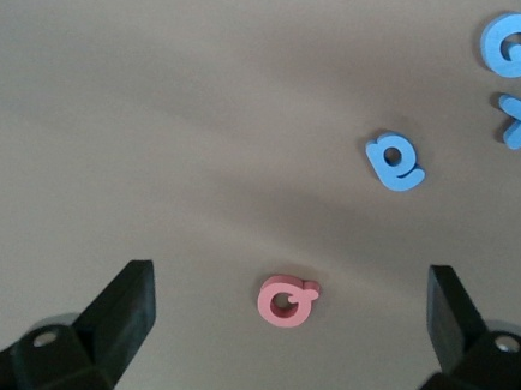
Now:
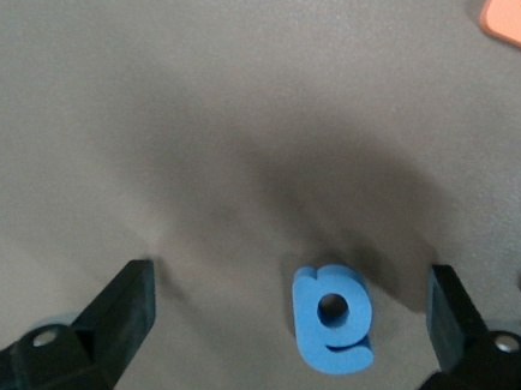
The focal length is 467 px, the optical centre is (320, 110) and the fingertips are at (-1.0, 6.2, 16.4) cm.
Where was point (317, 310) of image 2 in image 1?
[384, 160]
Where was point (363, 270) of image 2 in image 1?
[401, 130]
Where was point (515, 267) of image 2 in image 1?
[485, 94]
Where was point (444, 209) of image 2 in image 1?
[433, 78]
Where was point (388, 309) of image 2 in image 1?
[424, 145]
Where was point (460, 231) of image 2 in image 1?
[446, 88]
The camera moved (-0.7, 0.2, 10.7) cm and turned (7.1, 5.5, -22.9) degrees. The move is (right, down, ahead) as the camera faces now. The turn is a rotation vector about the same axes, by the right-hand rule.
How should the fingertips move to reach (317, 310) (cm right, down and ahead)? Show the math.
In image 1: (384, 160)
Lens distortion: small
With the camera's turn undone = (384, 160) rotated by (-7.1, -5.5, 22.9) degrees = (304, 230)
Shift in y = 230 - 310 = -80 px
Pixels from centre = 230 - 110 = 120 px
Depth = (focal length · move down - pixels from centre · move ahead) / shift = (467 · 0.2 - 120 · 10.7) / (-80) = (93.4 - 1284) / (-80) = -1190.6 / (-80) = 14.9 cm
Right of the camera = (x - centre x) · depth / focal length = (317 - 320) · 14.9 / 467 = -0.1 cm
Down from the camera = (y - centre y) · depth / focal length = (310 - 110) · 14.9 / 467 = 6.4 cm
From the fingertips = (right, down, depth) - fingertips = (-0.1, 6.4, 14.9) - (-1.0, 6.2, 16.4) = (0.9, 0.2, -1.5) cm
Would closing now pinch that exact spot? yes
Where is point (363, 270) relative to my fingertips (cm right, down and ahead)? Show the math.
In image 1: (401, 130)
Lens distortion: small
With the camera's turn undone = (401, 130) rotated by (-7.1, -5.5, 22.9) degrees = (332, 208)
Shift in y = 208 - 270 = -62 px
Pixels from centre = 208 - 110 = 98 px
Depth = (focal length · move down - pixels from centre · move ahead) / shift = (467 · 0.2 - 98 · 10.7) / (-62) = (93.4 - 1048.6) / (-62) = -955.2 / (-62) = 15.4 cm
Right of the camera = (x - centre x) · depth / focal length = (363 - 320) · 15.4 / 467 = 1.4 cm
Down from the camera = (y - centre y) · depth / focal length = (270 - 110) · 15.4 / 467 = 5.3 cm
From the fingertips = (right, down, depth) - fingertips = (1.4, 5.3, 15.4) - (-1.0, 6.2, 16.4) = (2.4, -0.9, -1.0) cm
Would closing now pinch that exact spot? maybe
